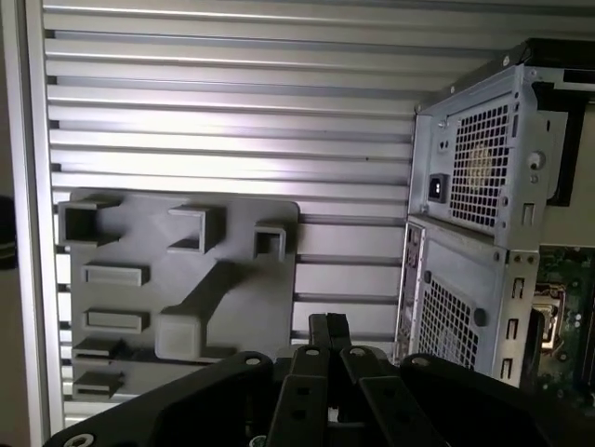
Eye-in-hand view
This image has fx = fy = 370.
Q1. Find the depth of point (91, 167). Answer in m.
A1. Roughly 0.348 metres.

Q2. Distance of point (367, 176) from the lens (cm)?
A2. Roughly 34.7 centimetres.

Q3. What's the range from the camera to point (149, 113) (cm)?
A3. Roughly 33.9 centimetres.

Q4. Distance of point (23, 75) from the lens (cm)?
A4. Roughly 33.8 centimetres.

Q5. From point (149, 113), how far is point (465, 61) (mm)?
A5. Roughly 293 millimetres.

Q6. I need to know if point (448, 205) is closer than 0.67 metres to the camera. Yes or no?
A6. Yes.

